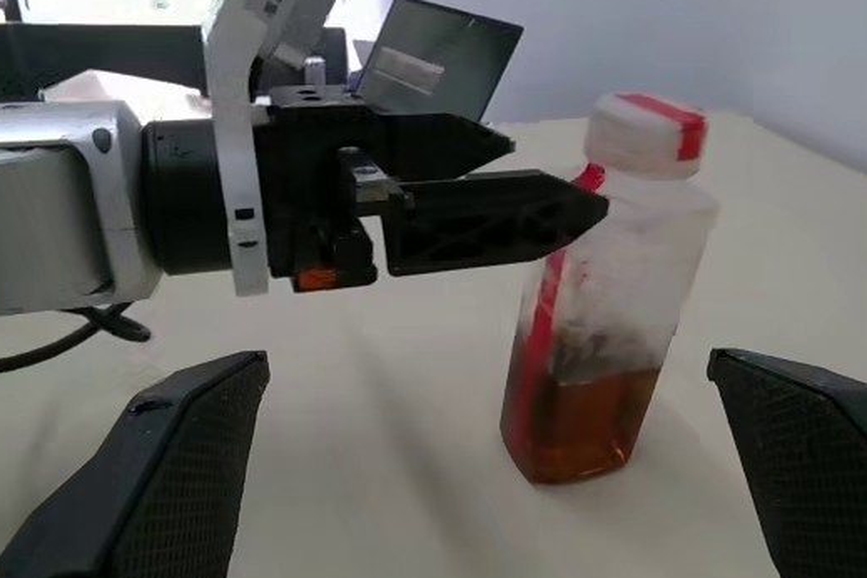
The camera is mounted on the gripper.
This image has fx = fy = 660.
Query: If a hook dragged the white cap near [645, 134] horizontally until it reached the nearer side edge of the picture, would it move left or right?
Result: right
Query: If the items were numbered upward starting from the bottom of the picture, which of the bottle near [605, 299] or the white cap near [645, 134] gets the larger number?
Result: the white cap
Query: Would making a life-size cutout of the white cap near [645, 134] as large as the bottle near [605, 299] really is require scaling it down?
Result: no
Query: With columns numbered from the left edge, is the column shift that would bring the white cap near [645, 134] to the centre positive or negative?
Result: negative
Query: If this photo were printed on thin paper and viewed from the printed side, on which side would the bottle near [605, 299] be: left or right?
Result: right
